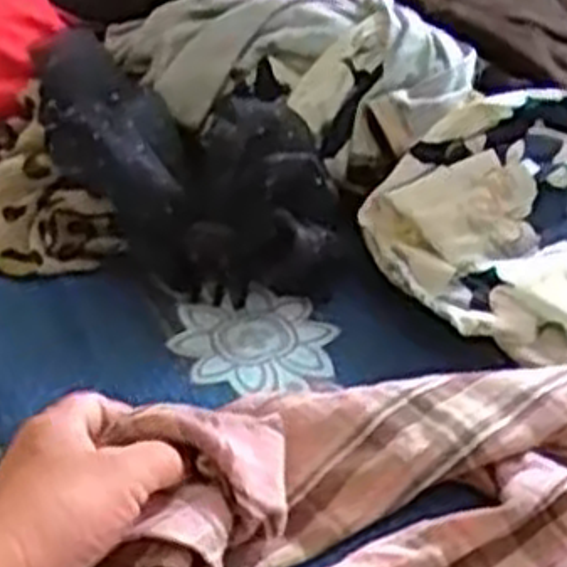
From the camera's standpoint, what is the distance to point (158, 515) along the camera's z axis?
501mm

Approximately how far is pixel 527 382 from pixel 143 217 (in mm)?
230

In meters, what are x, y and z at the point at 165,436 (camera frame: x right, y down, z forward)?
(-0.051, 0.067, 0.520)

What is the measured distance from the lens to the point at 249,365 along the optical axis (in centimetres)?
63.5

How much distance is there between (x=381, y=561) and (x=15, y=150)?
325mm

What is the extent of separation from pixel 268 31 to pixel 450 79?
0.365 feet

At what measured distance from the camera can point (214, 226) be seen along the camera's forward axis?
0.646 m

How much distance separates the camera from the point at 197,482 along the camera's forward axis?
522mm

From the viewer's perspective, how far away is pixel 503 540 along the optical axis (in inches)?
21.38

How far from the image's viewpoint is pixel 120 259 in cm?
68.2

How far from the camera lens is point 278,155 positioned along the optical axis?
0.627 m

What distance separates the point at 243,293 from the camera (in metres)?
0.668

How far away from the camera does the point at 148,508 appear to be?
50.2cm

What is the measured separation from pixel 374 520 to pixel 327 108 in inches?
10.04

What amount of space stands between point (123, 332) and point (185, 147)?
113 millimetres

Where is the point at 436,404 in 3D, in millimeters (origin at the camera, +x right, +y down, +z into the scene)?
(75, 59, 580)

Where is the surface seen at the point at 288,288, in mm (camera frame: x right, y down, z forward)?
(3, 3, 665)

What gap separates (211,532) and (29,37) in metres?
0.368
